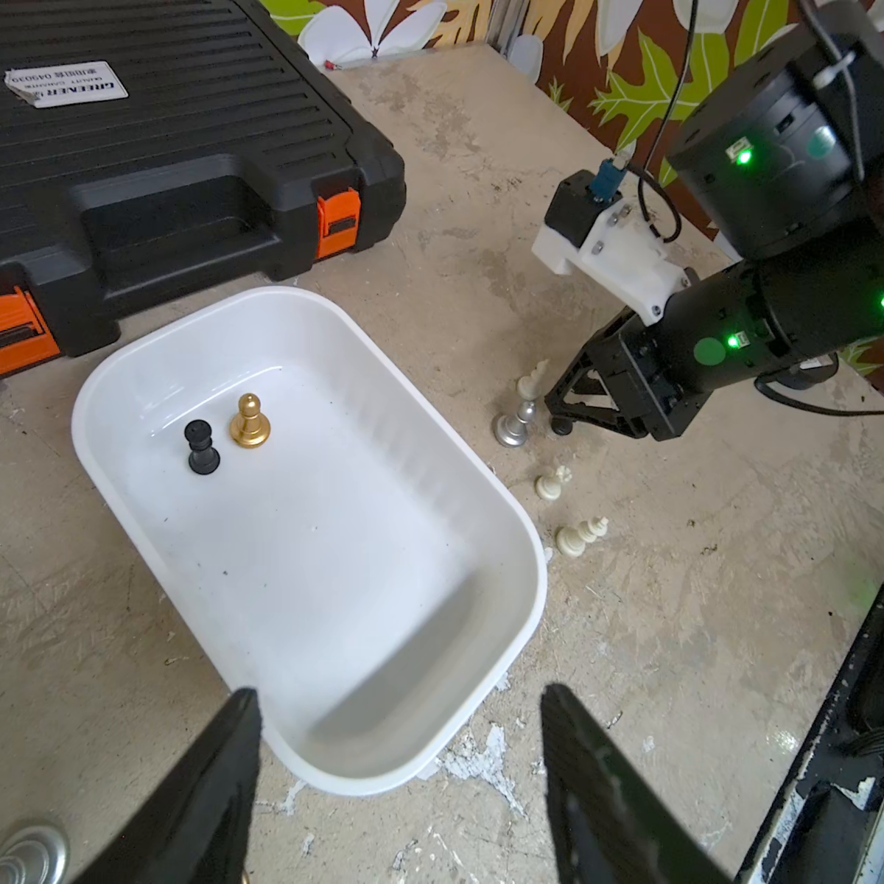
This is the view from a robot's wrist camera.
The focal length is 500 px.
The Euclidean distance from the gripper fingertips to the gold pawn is 9.8 inches.
